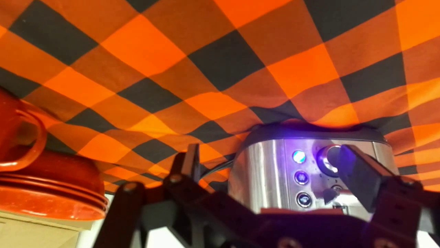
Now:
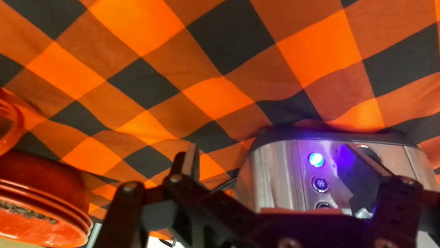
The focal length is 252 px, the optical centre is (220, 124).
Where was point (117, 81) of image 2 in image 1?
[126, 94]
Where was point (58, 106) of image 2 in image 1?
[73, 112]
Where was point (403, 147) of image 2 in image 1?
[372, 143]
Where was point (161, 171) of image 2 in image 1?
[167, 157]
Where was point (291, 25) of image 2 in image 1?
[279, 54]
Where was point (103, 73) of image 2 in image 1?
[113, 88]
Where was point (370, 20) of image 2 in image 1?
[346, 51]
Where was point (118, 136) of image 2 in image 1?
[127, 132]
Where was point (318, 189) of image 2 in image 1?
[299, 182]
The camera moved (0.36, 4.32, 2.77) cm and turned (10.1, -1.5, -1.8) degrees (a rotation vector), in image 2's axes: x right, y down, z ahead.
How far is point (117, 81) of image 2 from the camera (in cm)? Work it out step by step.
In image 1: (126, 94)
Lens distortion: small
Corrected for the turn = (126, 94) rotated by (-10.1, 1.5, 1.8) degrees = (134, 136)
Disparity in y = 136 - 81 = 55 px
Pixels from centre = 136 - 124 = 12 px
Depth = (focal length * move down - pixels from centre * move ahead) / disparity = (252 * 4.32 - 12 * 2.77) / 55 = (1088.64 - 33.24) / 55 = 1055.4 / 55 = 19.2 cm
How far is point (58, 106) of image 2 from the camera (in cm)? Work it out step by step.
In image 1: (73, 112)
Lens distortion: small
Corrected for the turn = (73, 112) rotated by (-10.1, 1.5, 1.8) degrees = (81, 152)
Disparity in y = 152 - 106 = 46 px
Pixels from centre = 152 - 124 = 28 px
Depth = (focal length * move down - pixels from centre * move ahead) / disparity = (252 * 4.32 - 28 * 2.77) / 46 = (1088.64 - 77.56) / 46 = 1011.08 / 46 = 22.0 cm
